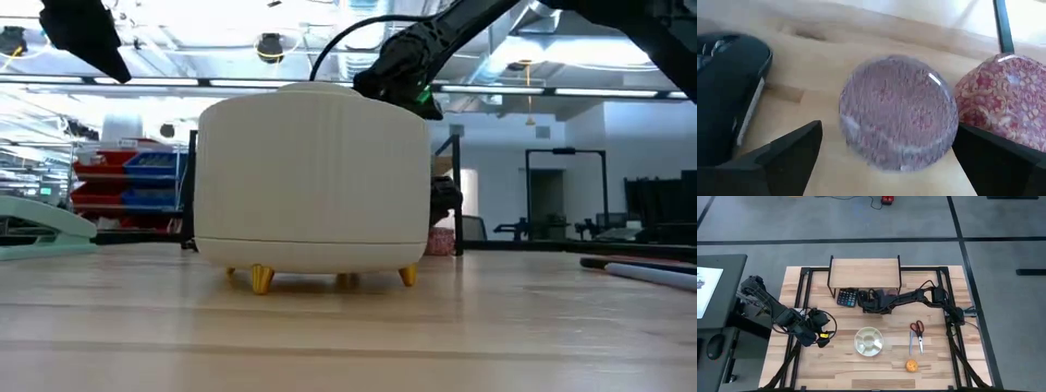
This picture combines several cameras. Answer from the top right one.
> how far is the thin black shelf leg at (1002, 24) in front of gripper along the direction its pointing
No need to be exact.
10 centimeters
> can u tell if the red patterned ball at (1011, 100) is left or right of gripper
right
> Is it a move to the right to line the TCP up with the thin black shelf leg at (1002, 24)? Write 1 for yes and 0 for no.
1
